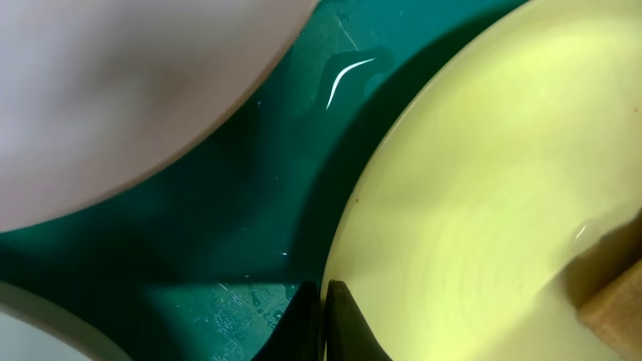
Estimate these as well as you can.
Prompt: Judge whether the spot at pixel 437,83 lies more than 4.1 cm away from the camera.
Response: yes

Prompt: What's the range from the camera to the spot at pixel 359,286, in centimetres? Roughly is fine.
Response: Somewhere near 10 cm.

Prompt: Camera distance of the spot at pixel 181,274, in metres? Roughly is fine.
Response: 0.10 m from the camera.

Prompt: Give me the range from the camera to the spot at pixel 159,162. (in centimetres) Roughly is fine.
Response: Estimated at 7 cm.

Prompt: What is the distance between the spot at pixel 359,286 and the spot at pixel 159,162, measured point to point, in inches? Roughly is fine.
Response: The distance is about 3 in.

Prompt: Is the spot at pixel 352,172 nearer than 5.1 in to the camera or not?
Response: yes

